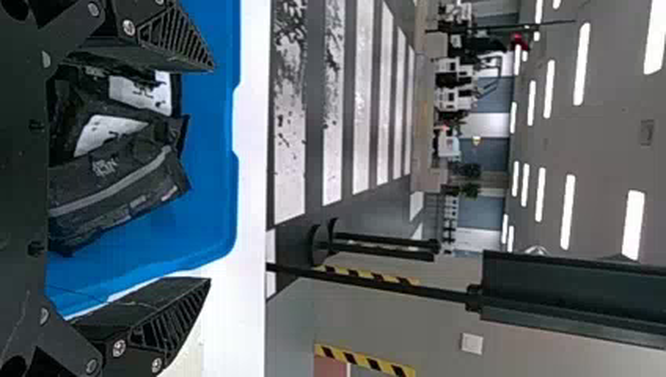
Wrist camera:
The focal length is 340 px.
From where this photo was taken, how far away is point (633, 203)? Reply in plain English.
I'd estimate 3.4m.
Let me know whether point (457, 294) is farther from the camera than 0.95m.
Yes.
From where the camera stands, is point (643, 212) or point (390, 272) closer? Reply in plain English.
Going with point (390, 272).
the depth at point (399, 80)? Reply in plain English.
5.2m, roughly.
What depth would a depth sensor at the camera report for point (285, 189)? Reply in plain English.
Depth: 2.2m.
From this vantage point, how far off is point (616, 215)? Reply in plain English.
3.8m or so.
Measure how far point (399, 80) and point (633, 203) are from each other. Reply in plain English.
Estimated: 3.2m.
